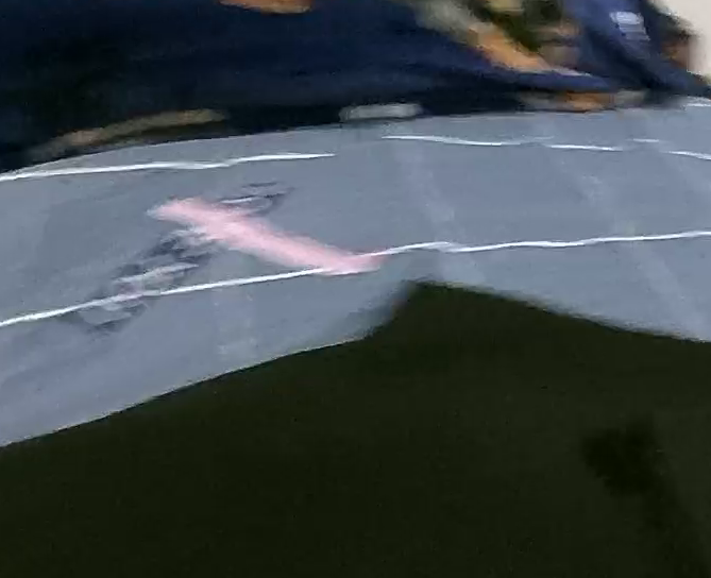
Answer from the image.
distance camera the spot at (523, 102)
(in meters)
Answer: 0.518
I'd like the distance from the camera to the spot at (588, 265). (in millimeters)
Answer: 365
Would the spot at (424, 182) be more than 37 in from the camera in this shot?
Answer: No.
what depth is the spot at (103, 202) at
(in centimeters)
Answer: 37.3
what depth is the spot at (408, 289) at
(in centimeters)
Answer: 29.9
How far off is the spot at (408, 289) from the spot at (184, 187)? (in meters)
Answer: 0.170
